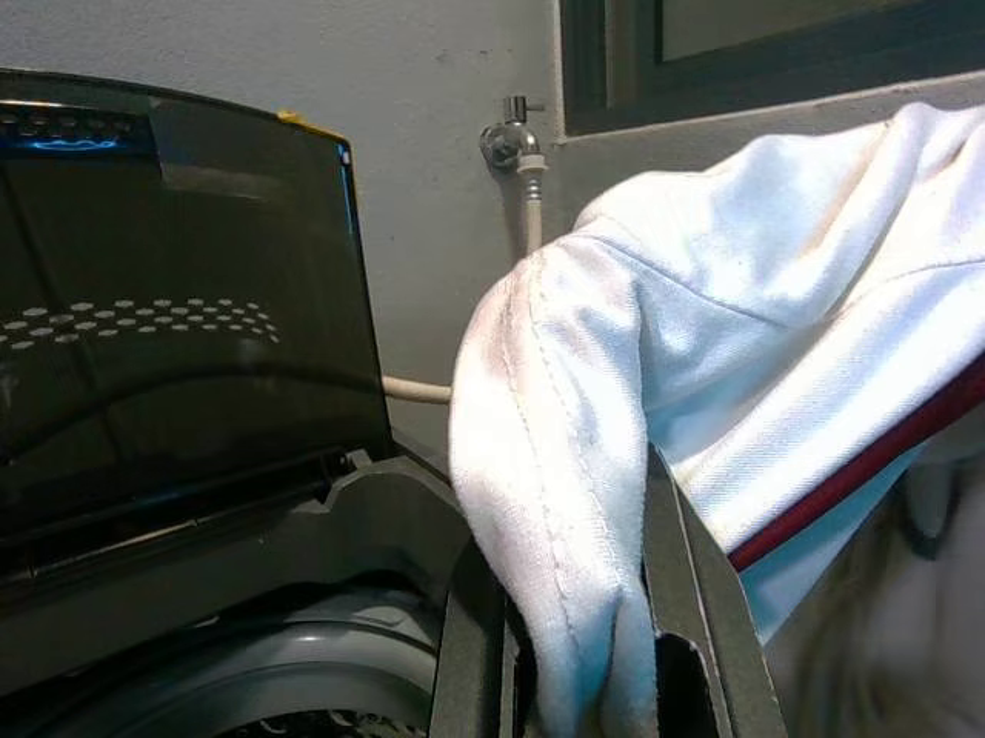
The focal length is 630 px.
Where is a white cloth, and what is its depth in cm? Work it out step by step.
Position in the image: (750, 314)
Edges: (561, 240), (828, 474)
Span in pixels = √((828 − 561)² + (474 − 240)²) = 355 px
True span ≈ 5.7 cm
Depth = focal length × true span ÷ span in pixels = 630 × 5.7 ÷ 355 = 10.1 cm
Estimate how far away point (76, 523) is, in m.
0.431
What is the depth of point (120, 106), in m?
0.388
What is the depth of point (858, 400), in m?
0.100
